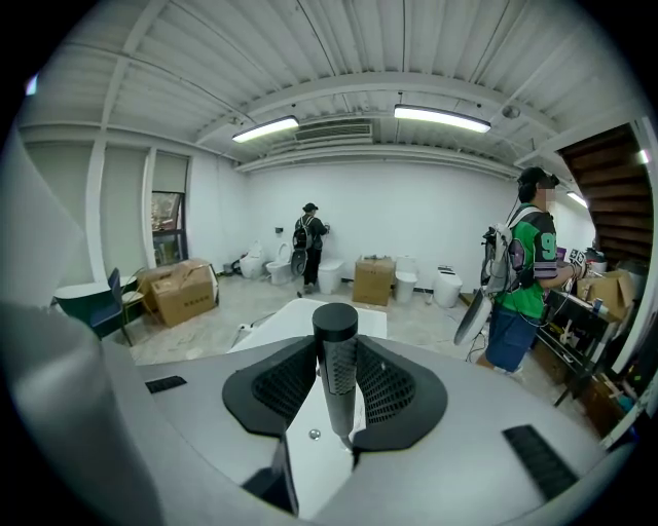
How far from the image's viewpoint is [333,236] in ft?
10.289

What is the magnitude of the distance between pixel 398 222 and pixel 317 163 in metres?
2.037

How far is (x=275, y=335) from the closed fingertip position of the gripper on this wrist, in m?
1.002

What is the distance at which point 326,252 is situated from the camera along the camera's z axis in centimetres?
323.7

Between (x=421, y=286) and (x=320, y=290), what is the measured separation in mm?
1973

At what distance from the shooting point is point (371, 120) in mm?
1799

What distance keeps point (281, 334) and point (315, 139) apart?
2.811m

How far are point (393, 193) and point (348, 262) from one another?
1611mm

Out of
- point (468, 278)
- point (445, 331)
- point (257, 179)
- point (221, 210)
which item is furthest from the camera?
point (257, 179)

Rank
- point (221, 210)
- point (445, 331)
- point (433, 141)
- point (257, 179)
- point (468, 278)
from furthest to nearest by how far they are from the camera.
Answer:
point (257, 179)
point (221, 210)
point (468, 278)
point (433, 141)
point (445, 331)

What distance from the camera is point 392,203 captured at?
2726 mm

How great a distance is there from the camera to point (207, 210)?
2.592 metres

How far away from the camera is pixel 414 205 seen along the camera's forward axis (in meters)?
2.627

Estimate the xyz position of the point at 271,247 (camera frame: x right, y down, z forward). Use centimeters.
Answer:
(-160.4, -36.2, 359.0)

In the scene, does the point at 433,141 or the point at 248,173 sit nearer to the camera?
the point at 433,141

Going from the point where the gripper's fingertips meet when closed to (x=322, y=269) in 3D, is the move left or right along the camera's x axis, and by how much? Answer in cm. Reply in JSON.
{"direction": "left", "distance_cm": 25.1}

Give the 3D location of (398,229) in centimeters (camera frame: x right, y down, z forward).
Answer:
(114.4, -61.2, 278.7)

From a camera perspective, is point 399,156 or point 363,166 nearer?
point 399,156

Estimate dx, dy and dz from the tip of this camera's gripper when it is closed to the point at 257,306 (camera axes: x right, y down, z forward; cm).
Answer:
(-120.3, 62.3, 202.7)

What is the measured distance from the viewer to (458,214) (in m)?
2.426

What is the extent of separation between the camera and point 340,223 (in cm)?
304.8

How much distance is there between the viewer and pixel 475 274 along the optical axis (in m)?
2.509

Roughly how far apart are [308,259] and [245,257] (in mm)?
1826

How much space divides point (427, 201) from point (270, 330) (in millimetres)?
3087

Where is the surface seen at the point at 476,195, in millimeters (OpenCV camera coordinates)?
(2664, -1275, 2246)

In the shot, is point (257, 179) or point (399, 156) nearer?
point (399, 156)

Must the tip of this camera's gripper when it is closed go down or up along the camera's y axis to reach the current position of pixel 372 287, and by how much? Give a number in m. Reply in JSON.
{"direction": "down", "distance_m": 0.335}
